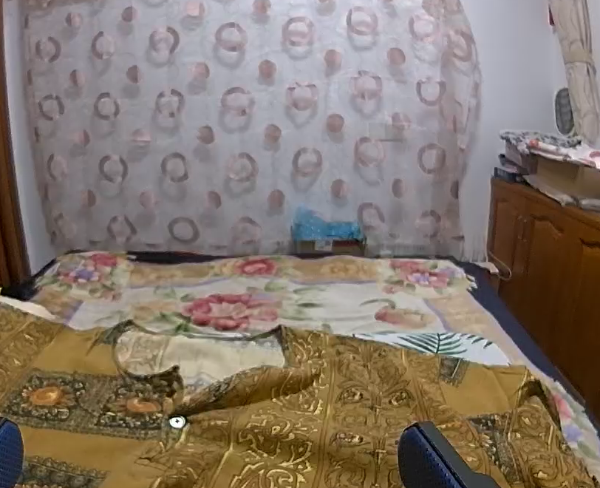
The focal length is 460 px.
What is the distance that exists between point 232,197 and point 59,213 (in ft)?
3.035

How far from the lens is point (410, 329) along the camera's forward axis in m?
1.107

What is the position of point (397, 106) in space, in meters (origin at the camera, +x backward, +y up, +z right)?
(-2.086, 0.654, 0.484)

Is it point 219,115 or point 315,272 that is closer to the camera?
point 315,272

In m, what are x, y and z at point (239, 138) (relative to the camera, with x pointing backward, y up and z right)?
(-2.119, 0.503, -0.274)

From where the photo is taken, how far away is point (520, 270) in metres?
1.949

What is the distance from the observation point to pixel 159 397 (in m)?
0.365

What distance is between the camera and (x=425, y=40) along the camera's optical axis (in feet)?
6.572

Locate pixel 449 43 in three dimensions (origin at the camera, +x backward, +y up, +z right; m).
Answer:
(-2.005, 0.981, 0.768)

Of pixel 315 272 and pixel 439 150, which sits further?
pixel 439 150

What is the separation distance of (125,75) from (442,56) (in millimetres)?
1530

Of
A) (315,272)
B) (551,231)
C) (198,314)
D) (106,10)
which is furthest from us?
(106,10)

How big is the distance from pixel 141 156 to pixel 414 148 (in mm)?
1320

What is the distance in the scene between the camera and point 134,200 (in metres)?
2.155

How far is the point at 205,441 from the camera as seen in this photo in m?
0.313

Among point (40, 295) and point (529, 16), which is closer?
point (40, 295)

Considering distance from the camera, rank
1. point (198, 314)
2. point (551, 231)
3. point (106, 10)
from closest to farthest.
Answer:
1. point (198, 314)
2. point (551, 231)
3. point (106, 10)

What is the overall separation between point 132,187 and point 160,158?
20.6cm

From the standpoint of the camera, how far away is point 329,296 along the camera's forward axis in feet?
4.331

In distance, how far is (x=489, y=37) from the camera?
2016 millimetres

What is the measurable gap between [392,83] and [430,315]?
1.288m

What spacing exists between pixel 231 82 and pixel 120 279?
114.0 centimetres

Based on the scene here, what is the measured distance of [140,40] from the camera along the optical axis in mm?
1961
